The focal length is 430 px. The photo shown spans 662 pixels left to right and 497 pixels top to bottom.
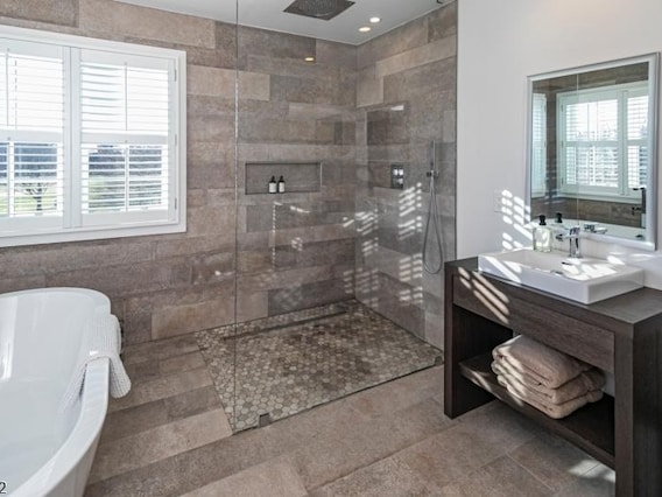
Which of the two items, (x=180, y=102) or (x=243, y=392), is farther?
(x=180, y=102)

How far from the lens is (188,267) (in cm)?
355

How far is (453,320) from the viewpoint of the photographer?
244 centimetres

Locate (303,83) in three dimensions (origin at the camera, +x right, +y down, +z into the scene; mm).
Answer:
(-234, -1399, 3604)

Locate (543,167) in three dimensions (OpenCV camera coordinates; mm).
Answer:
(1194, -455, 2434)

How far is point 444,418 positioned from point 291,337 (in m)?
1.42

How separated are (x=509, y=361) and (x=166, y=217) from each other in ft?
8.73

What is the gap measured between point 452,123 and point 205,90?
1.95 meters

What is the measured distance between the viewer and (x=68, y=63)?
2907 millimetres

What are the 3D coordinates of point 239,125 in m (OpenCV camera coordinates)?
(-0.74, -0.99, 3.40)

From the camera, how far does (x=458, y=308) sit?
8.02ft

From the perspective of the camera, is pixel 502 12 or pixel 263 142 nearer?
pixel 502 12

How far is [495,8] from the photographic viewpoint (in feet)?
8.64

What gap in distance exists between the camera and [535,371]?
6.76ft

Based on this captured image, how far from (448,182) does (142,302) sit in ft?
8.39

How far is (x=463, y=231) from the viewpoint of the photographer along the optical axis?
118 inches

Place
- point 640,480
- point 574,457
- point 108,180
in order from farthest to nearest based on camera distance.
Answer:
point 108,180
point 574,457
point 640,480

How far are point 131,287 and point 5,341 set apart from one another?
979mm

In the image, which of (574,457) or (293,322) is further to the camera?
(293,322)

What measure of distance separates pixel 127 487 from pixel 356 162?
9.56 ft

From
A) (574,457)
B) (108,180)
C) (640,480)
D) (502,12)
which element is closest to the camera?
(640,480)

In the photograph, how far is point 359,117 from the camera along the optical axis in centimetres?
375

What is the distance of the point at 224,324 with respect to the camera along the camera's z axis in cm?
373
